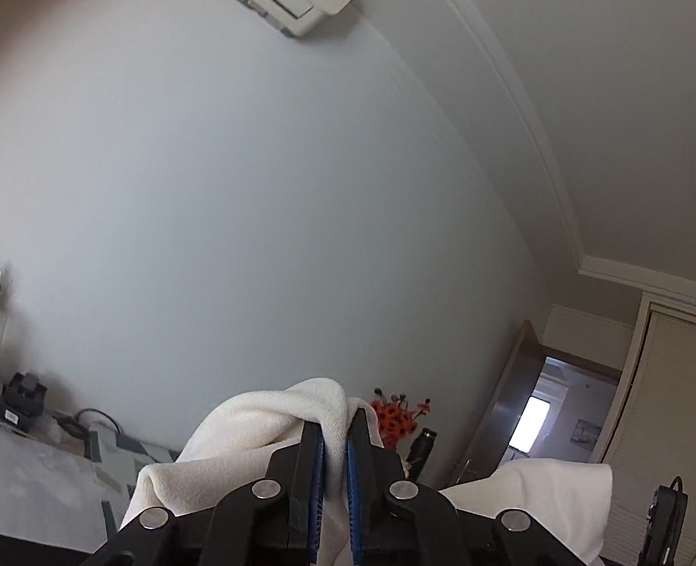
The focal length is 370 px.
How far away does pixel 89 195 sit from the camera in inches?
26.85

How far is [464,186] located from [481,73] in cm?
57.3

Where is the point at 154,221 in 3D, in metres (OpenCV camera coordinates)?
(-0.475, -0.163, 0.804)

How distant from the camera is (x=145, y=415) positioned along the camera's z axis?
85.8 centimetres

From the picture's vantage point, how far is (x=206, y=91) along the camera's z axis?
2.673 feet

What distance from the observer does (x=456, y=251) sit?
5.304 feet

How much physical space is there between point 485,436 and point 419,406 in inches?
32.31

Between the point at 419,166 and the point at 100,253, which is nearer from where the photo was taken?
the point at 100,253

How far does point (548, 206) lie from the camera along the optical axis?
1.67 meters

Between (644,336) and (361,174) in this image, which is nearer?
(361,174)

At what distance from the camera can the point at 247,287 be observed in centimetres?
100.8

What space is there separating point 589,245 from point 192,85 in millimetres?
2144

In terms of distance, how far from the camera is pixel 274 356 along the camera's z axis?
1107mm

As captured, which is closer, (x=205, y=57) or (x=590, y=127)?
(x=205, y=57)

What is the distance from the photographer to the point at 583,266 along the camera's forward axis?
6.525ft

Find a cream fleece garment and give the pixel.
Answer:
(252,436)

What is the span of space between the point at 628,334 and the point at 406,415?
202.5 centimetres

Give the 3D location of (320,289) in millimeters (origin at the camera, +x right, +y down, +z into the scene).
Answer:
(-89, 22, 1173)
